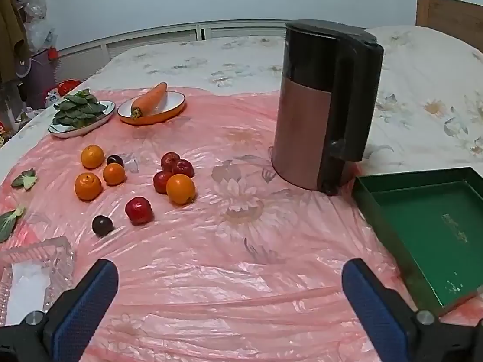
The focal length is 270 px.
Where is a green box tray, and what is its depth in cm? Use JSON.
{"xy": [452, 237], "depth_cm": 27.3}
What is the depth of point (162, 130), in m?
0.529
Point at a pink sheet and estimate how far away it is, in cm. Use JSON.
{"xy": [231, 301], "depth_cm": 23.0}
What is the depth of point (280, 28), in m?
1.793
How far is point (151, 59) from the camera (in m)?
1.093
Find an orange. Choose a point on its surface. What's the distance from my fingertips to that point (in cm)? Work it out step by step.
Where the fingertips would meet: at (232, 256), depth ≈ 12.9 cm
Orange: at (180, 188), depth ≈ 35.1 cm
Ahead = object depth - fingertip depth = 35.1 - 12.9 = 22.2 cm
Right of the fingertips ≈ -6.7 cm
Down from the fingertips ≈ -3.0 cm
Distance = √(ahead² + right² + down²) = √(22.2² + (-6.7)² + (-3.0)²) = 23.4 cm
